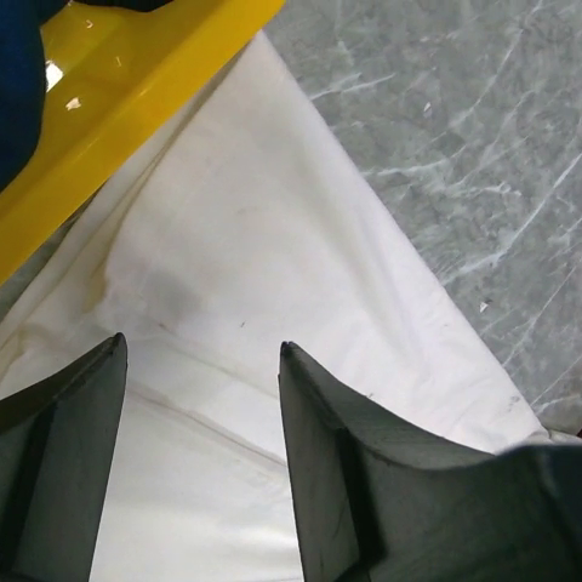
Is more or less of the yellow tray at <124, 67> found on the photo's left half than on its right half? Return JSON.
Answer: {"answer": "more"}
If you covered the half of the photo that doesn't show the part of the yellow tray at <124, 67>, which half would stay visible, left or right? Return JSON.
Answer: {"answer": "left"}
